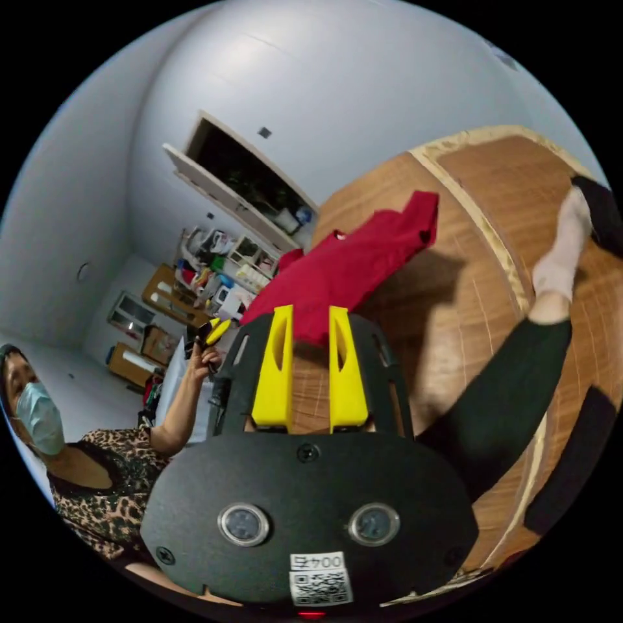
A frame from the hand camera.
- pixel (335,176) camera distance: 182 cm
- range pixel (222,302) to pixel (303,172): 238 cm
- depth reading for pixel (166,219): 288 cm
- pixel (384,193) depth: 86 cm
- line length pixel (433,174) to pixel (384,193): 31 cm
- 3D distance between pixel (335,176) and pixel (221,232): 226 cm
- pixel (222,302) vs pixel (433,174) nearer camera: pixel (433,174)
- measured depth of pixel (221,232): 293 cm
